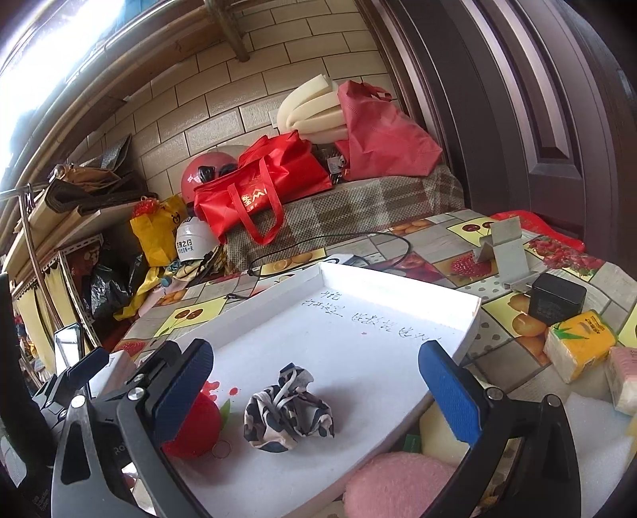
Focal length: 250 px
* **pixel (x=422, y=415) distance to camera:** 14.0 cm
* **est. distance pixel (x=220, y=191) to pixel (x=481, y=103):** 87.5 cm
* **camera-to-pixel (x=386, y=468) distance:** 9.1 cm
* **closer: pixel (x=310, y=338) or pixel (x=401, y=398):** Pixel (x=401, y=398)
* **straight-line distance pixel (x=422, y=415) to pixel (x=401, y=398):** 2.7 cm
* **pixel (x=220, y=191) observed depth:** 66.6 cm
